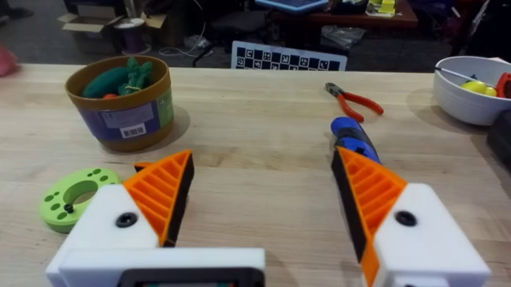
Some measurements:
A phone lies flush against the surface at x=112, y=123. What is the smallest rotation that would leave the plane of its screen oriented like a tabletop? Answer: 86°
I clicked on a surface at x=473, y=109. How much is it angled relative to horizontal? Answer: 67°
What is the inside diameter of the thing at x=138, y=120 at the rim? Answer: 5.4 inches
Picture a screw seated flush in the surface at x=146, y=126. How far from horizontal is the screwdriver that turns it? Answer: 6°
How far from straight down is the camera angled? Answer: 50°
